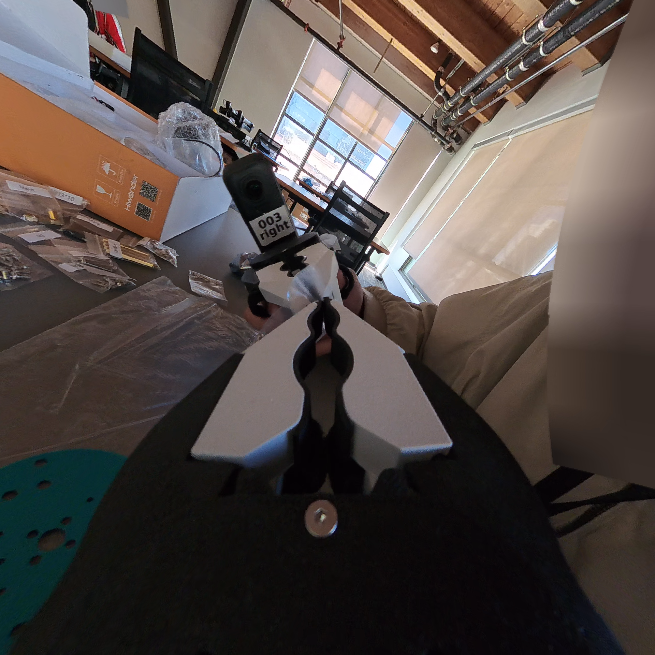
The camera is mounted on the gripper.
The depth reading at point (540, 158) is 3.0 m.
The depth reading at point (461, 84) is 4.2 m.
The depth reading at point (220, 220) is 0.5 m.
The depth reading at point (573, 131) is 2.8 m.
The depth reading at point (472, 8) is 3.3 m.
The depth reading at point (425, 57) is 4.2 m.
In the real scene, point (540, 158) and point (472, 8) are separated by 2.1 m, point to point.
